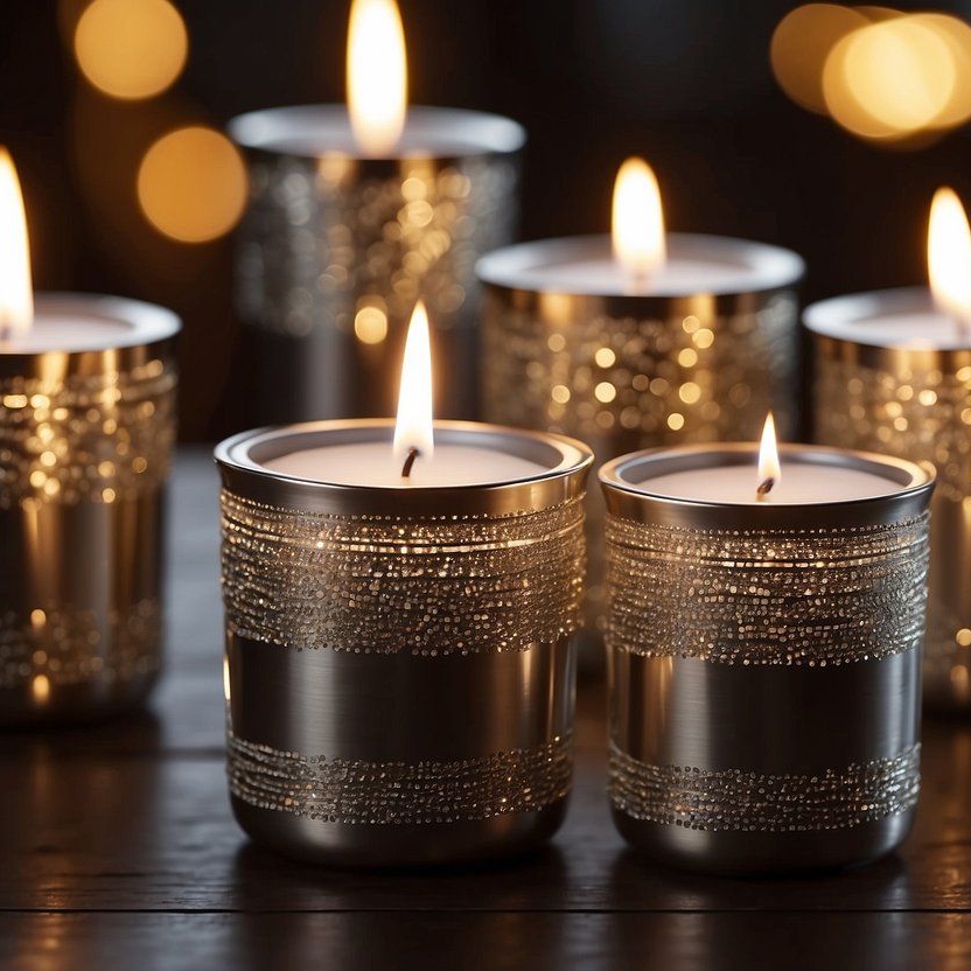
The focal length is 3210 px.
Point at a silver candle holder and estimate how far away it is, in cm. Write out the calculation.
Position in the image: (399, 650)
Opposite edges: (390, 425), (395, 863)
Apparent size = √((395 - 390)² + (863 - 425)²) = 438 px
True size ≈ 8.1 cm
Distance = focal length × true size / apparent size = 3210 × 8.1 / 438 = 59.4 cm
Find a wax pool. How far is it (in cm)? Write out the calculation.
Position in the image: (389, 465)
Opposite edges: (262, 465), (544, 467)
Apparent size = √((544 - 262)² + (467 - 465)²) = 282 px
True size ≈ 5.5 cm
Distance = focal length × true size / apparent size = 3210 × 5.5 / 282 = 62.6 cm
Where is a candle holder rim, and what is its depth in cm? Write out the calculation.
Position in the image: (403, 494)
Opposite edges: (216, 463), (584, 477)
Apparent size = √((584 - 216)² + (477 - 463)²) = 368 px
True size ≈ 6.8 cm
Distance = focal length × true size / apparent size = 3210 × 6.8 / 368 = 59.3 cm
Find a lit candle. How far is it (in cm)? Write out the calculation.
Position in the image: (9, 489)
Opposite edges: (5, 153), (9, 722)
Apparent size = √((9 - 5)² + (722 - 153)²) = 569 px
True size ≈ 12.0 cm
Distance = focal length × true size / apparent size = 3210 × 12.0 / 569 = 67.7 cm
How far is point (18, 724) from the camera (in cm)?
68.1
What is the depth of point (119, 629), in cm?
68.7
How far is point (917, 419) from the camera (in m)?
0.687
